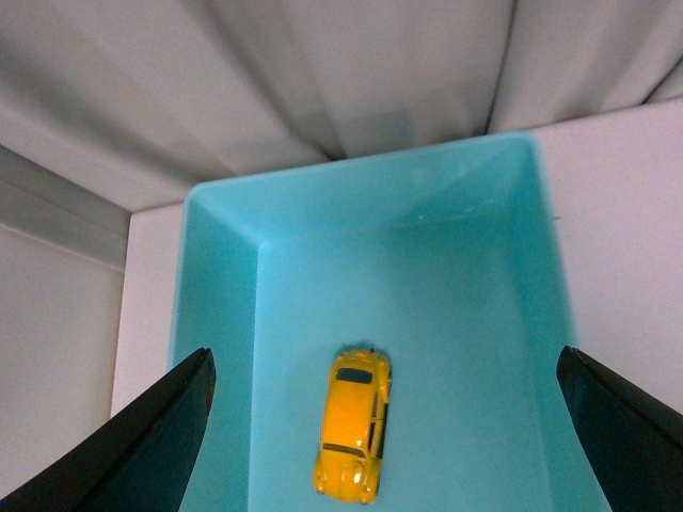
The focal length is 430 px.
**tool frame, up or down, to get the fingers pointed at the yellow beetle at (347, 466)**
down

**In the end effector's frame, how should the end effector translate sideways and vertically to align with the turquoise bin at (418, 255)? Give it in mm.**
right 56mm, then down 103mm

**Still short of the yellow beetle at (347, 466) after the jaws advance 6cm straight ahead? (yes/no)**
yes

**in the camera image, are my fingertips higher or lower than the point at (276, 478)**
higher

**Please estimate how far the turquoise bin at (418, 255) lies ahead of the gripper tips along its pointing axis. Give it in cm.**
23.2cm

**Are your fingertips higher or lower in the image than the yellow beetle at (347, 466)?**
higher

